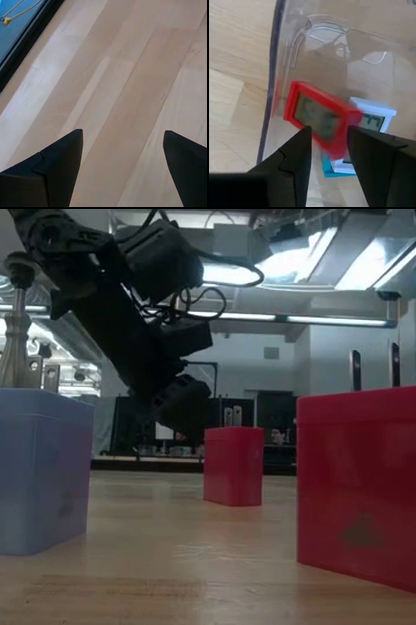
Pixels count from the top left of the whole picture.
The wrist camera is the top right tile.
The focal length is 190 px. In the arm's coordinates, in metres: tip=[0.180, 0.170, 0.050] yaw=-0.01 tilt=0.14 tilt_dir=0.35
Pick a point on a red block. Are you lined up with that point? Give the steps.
Red block: pixel (320, 115)
Where the gripper would land: (324, 118)
Offset right in the picture ≈ -0.002 m
Offset up in the picture ≈ 0.001 m
Picture right, in the arm's axes = (cos(yaw), sin(yaw)) = (cos(-0.01), sin(-0.01)) = (1.000, -0.010)
Picture up, in the arm's axes = (-sin(yaw), cos(yaw)) = (0.010, 1.000)
Move = offset right × picture right + offset up × picture up = -0.002 × (1.000, -0.010) + 0.001 × (0.010, 1.000) = (-0.002, 0.001) m
New position = tip + move = (0.180, 0.170) + (-0.002, 0.001) = (0.178, 0.171) m
Length of the move = √((-0.002)² + 0.001²) = 0.002 m
Lined up (within 0.02 m)? 0.002 < 0.02, so yes
